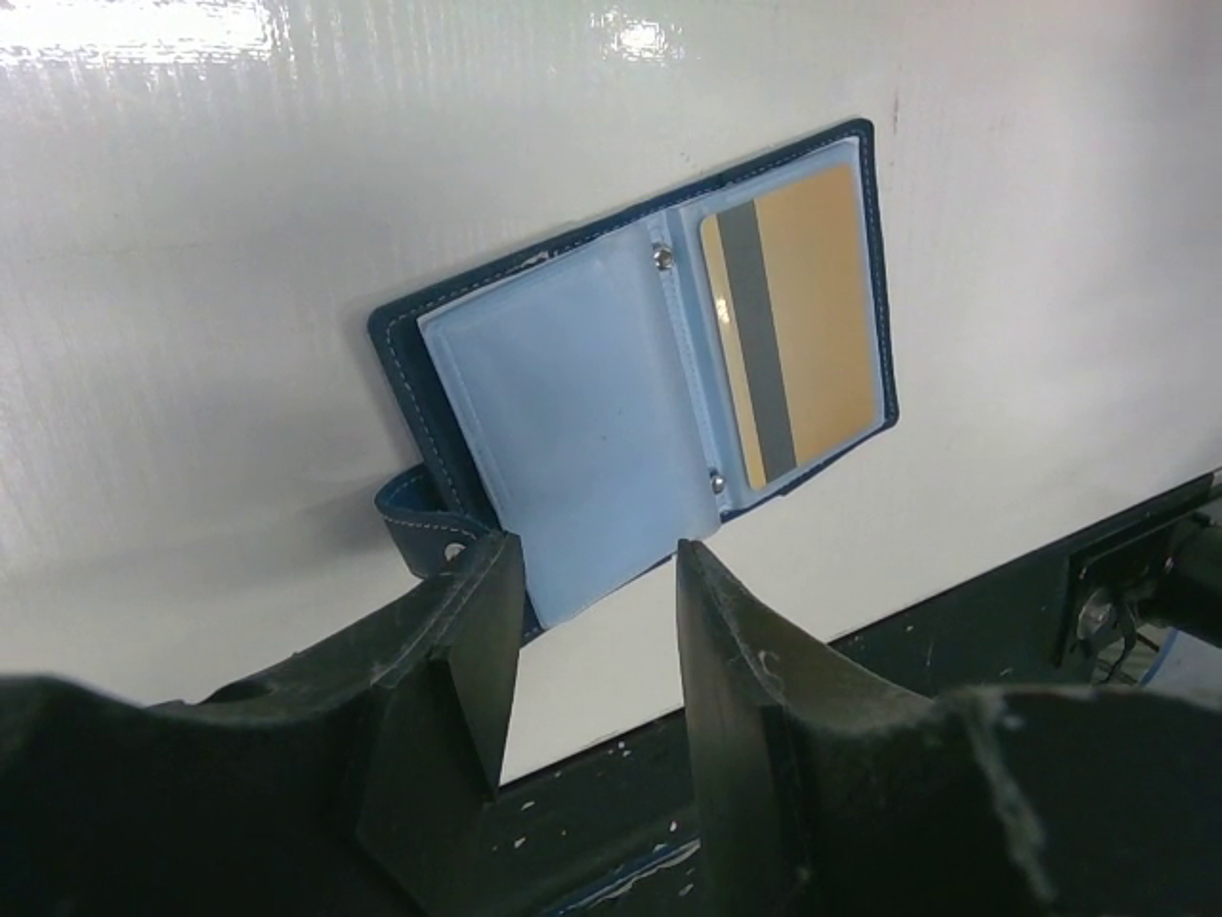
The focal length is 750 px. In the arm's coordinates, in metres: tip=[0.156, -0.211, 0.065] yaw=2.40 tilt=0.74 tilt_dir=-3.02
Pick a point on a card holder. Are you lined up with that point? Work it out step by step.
Card holder: pixel (646, 373)
Spot straight below the gripper: (508, 474)
Offset right in the picture ≈ 0.041 m
Offset up in the picture ≈ 0.020 m
Picture right, in the arm's axes = (cos(yaw), sin(yaw)) = (cos(2.40), sin(2.40)) = (-0.737, 0.675)
Picture up, in the arm's axes = (-sin(yaw), cos(yaw)) = (-0.675, -0.737)
Move = offset right × picture right + offset up × picture up = 0.041 × (-0.737, 0.675) + 0.020 × (-0.675, -0.737) = (-0.044, 0.013) m
Goal = tip + move = (0.156, -0.211) + (-0.044, 0.013) = (0.112, -0.198) m
Distance to move = √((-0.044)² + 0.013²) = 0.046 m
Lined up (within 0.02 m)? 0.046 ≥ 0.02, so no
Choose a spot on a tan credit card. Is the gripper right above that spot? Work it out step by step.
Tan credit card: pixel (783, 253)
Spot straight below the gripper: (508, 474)
Offset right in the picture ≈ 0.086 m
Offset up in the picture ≈ 0.050 m
Picture right, in the arm's axes = (cos(yaw), sin(yaw)) = (cos(2.40), sin(2.40)) = (-0.737, 0.675)
Picture up, in the arm's axes = (-sin(yaw), cos(yaw)) = (-0.675, -0.737)
Move = offset right × picture right + offset up × picture up = 0.086 × (-0.737, 0.675) + 0.050 × (-0.675, -0.737) = (-0.097, 0.021) m
Goal = tip + move = (0.156, -0.211) + (-0.097, 0.021) = (0.059, -0.190) m
Distance to move = √((-0.097)² + 0.021²) = 0.099 m
Lined up (within 0.02 m)? 0.099 ≥ 0.02, so no
